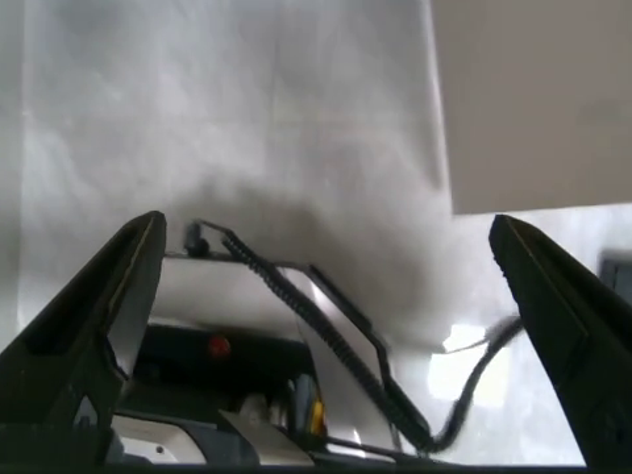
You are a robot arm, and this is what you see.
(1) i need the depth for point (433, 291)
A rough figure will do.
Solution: 0.79 m
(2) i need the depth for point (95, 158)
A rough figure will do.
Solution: 0.90 m
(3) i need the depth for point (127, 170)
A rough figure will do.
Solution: 0.88 m
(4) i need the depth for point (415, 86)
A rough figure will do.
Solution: 0.76 m
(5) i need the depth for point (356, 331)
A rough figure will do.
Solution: 0.60 m
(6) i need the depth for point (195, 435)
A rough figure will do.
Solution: 0.44 m
